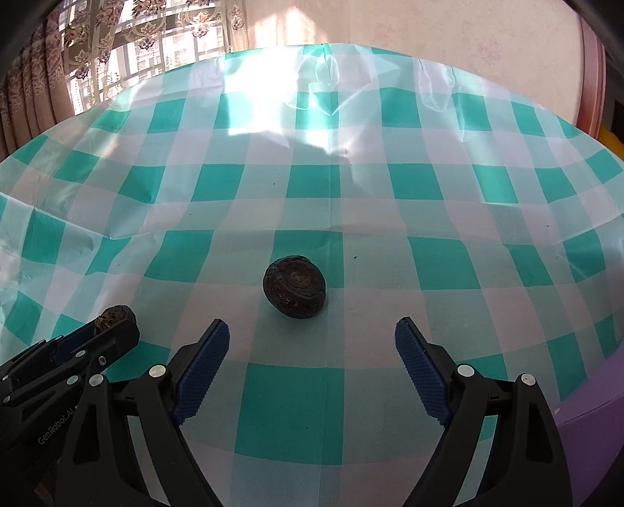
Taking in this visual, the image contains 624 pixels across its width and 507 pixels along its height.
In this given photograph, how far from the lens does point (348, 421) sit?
4.11 inches

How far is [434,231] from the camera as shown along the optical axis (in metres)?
0.200

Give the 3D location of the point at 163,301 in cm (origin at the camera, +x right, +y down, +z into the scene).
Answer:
(-11.7, 3.3, 15.9)

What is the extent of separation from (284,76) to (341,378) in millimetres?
334

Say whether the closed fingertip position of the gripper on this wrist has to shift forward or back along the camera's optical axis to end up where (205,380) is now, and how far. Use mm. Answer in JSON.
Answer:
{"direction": "back", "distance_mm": 49}

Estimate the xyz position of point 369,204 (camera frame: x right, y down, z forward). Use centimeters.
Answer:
(5.5, -5.3, 22.7)

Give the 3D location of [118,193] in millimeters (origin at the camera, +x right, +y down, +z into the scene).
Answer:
(-244, -81, 219)

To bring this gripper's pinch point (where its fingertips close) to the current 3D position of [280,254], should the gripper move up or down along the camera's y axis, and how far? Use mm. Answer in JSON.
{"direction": "up", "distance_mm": 40}

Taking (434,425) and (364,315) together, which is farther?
(364,315)

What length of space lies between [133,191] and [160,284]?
0.164 m

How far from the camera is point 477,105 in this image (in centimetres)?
22.5

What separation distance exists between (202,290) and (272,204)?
112mm

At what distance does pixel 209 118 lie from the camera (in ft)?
0.872

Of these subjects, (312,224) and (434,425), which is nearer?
(434,425)

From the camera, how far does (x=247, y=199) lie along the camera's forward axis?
0.242 m

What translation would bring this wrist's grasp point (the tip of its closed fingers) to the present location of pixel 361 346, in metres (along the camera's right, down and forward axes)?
(0.027, 0.016, 0.005)

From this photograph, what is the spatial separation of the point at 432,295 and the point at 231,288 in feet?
0.478

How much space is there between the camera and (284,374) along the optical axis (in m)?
0.125

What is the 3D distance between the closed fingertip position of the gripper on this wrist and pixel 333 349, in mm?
20

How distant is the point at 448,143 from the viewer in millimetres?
249

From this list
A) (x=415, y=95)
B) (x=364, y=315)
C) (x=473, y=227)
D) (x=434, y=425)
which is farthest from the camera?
(x=415, y=95)

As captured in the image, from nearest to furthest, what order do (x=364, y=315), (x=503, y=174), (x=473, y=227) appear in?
(x=364, y=315), (x=473, y=227), (x=503, y=174)

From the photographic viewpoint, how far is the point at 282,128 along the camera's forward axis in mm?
276

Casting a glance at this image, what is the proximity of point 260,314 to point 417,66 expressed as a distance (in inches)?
13.94

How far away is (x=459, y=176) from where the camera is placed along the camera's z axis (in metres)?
0.236

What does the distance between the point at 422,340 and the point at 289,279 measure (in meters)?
0.081
